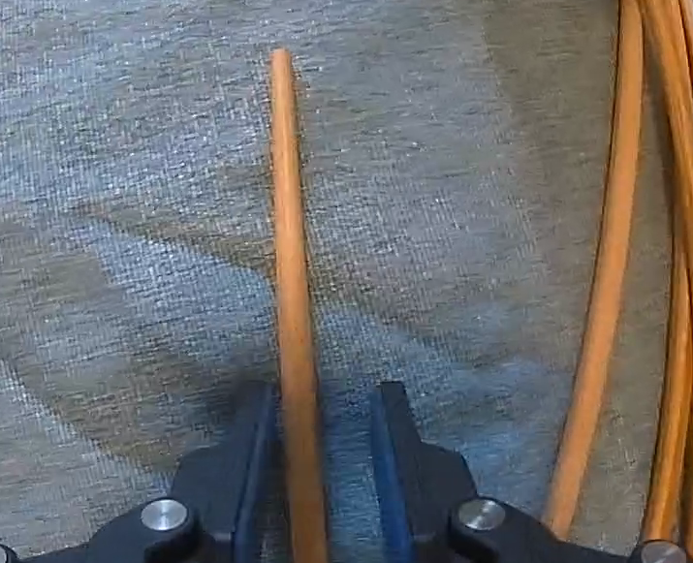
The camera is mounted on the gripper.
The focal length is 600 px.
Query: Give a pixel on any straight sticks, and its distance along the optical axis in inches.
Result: (690, 218), 5.8 inches
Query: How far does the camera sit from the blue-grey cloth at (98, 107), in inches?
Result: 5.1
